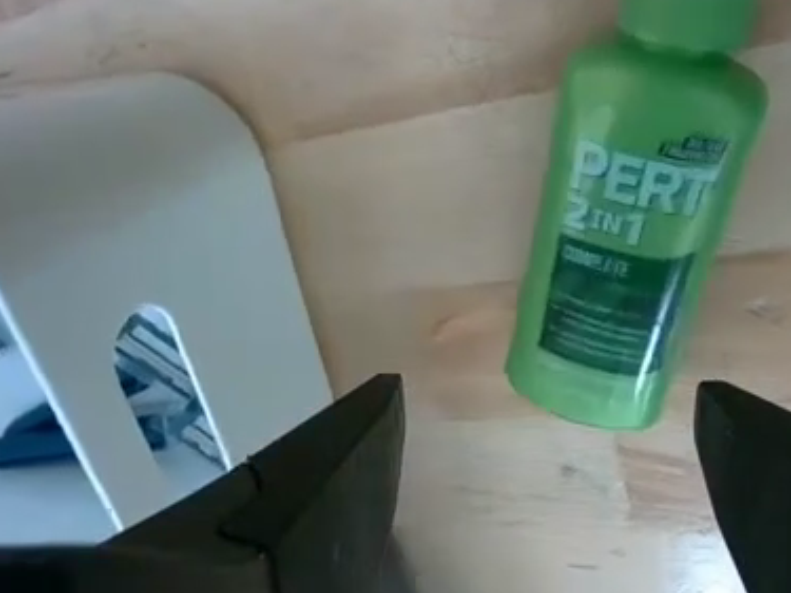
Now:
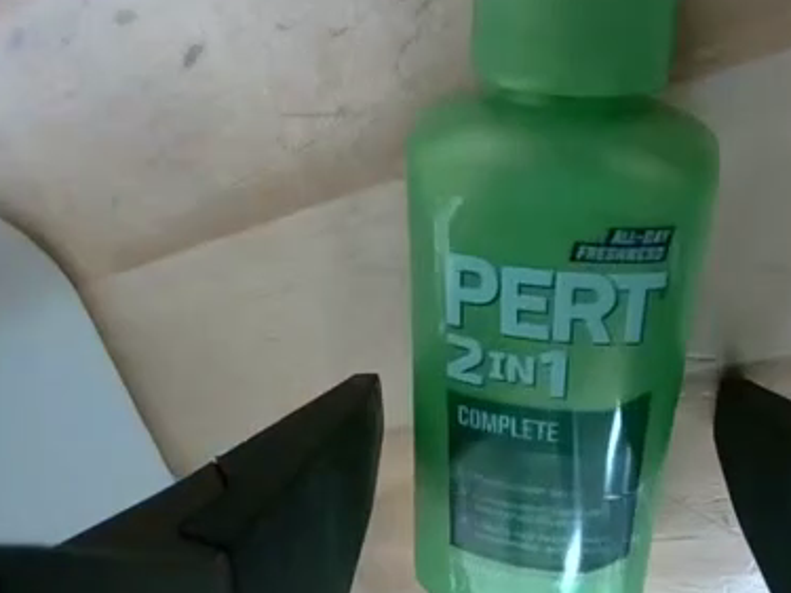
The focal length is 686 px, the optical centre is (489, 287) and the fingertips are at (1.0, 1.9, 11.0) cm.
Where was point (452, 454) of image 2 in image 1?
[553, 279]
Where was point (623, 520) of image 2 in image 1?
[661, 341]
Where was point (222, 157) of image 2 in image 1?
[403, 61]
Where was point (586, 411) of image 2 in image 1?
[650, 258]
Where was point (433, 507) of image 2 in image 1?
[530, 320]
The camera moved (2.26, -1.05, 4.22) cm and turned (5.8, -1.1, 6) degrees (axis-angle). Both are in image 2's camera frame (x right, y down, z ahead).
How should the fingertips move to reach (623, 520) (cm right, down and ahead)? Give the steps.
Same point in image 1: (661, 341)
Lens distortion: small
Without the rotation = (661, 341) rotated by (-5.8, 1.1, -6) degrees = (686, 393)
Disparity in y = 393 - 520 = -127 px
Pixels from centre = 393 - 287 = 106 px
Depth = (focal length * move down - pixels from centre * move ahead) / disparity = (686 * (-1.05) - 106 * 4.22) / (-127) = (-720.3 - 447.32) / (-127) = -1167.62 / (-127) = 9.2 cm
Right of the camera = (x - centre x) * depth / focal length = (623 - 489) * 9.2 / 686 = 1.8 cm
Down from the camera = (y - centre y) * depth / focal length = (520 - 287) * 9.2 / 686 = 3.1 cm
Offset = (right, down, depth) - fingertips = (1.8, 3.1, 9.2) - (1.0, 1.9, 11.0) = (0.8, 1.2, -1.8) cm
Between the fingers? yes
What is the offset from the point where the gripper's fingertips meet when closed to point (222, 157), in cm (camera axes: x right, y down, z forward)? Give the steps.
Same point in image 1: (403, 61)
Lens distortion: small
Without the rotation = (403, 61) rotated by (-5.8, 1.1, -6) degrees = (400, 145)
Disparity in x = 400 - 222 = 178 px
Pixels from centre = 400 - 489 = -89 px
Depth = (focal length * move right - pixels from centre * move ahead) / disparity = (686 * 2.26 - (-89) * 4.22) / 178 = (1550.36 - (-375.58)) / 178 = 1925.94 / 178 = 10.8 cm
Right of the camera = (x - centre x) * depth / focal length = (222 - 489) * 10.8 / 686 = -4.2 cm
Down from the camera = (y - centre y) * depth / focal length = (157 - 287) * 10.8 / 686 = -2.0 cm
Offset = (right, down, depth) - fingertips = (-4.2, -2.0, 10.8) - (1.0, 1.9, 11.0) = (-5.2, -3.9, -0.2) cm
Between the fingers? no
